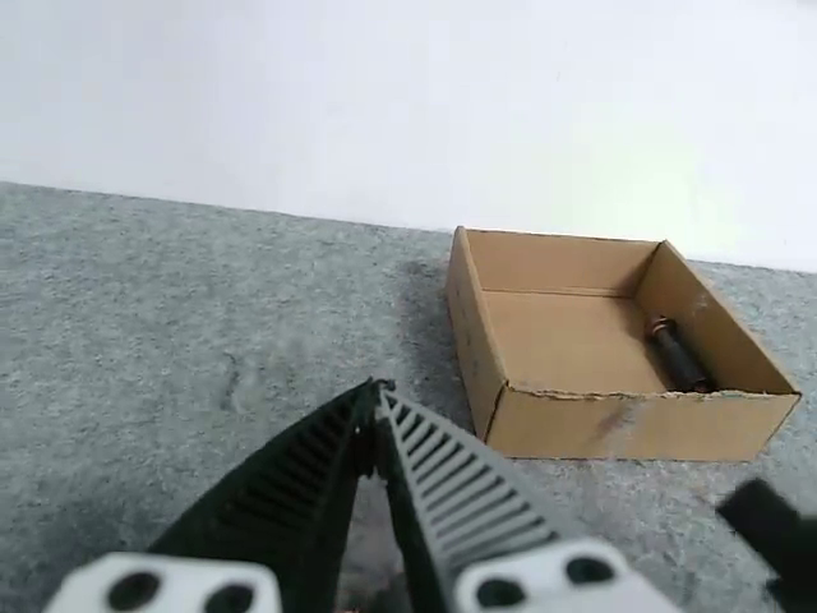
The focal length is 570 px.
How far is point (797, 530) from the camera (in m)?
0.15
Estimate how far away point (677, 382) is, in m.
0.34
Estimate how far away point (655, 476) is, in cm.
28.7
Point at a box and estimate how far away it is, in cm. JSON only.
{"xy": [600, 423], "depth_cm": 27.3}
